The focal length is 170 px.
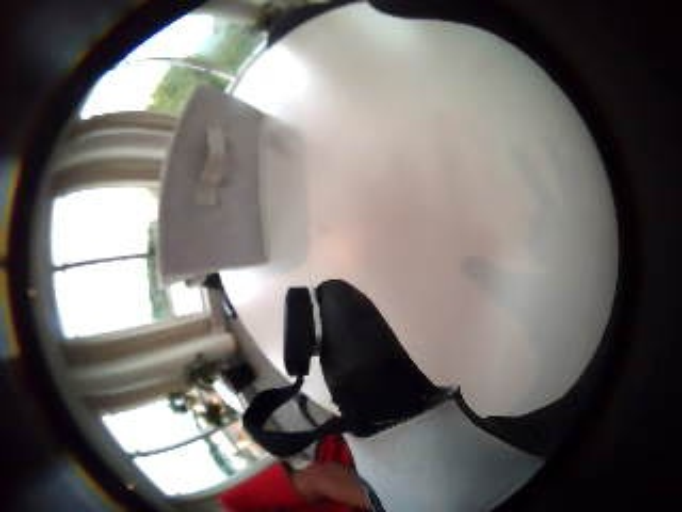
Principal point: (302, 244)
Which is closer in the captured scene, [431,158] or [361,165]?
[431,158]

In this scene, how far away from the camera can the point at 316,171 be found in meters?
0.18

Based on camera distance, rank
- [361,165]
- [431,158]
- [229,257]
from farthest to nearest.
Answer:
[229,257] > [361,165] > [431,158]

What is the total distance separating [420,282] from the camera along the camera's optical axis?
0.382ft

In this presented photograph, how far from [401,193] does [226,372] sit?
1.93m

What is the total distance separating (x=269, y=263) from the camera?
24.3 cm

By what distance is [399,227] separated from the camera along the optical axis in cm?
12.8

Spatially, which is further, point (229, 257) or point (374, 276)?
point (229, 257)

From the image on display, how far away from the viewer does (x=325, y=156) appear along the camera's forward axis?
6.83 inches

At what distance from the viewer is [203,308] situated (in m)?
1.67

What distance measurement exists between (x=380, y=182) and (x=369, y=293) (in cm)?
10.3

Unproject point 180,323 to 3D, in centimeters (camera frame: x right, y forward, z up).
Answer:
(-132.4, 141.1, -84.7)

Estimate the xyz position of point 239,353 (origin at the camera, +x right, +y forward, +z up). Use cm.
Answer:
(-68.8, 153.1, -118.4)

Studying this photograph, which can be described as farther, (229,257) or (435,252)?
(229,257)

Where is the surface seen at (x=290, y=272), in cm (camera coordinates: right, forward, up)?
(-1.5, 21.5, -3.5)

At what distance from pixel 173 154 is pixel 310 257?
21.5 centimetres

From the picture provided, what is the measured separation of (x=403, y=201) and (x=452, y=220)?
0.04 meters

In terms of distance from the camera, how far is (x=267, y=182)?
239mm

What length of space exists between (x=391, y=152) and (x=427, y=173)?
39mm

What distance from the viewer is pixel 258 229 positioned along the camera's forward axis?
24.2 cm

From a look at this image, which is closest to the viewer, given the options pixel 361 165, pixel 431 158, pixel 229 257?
pixel 431 158

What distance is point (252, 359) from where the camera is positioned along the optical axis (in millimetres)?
1367

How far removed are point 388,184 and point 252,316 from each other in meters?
0.30
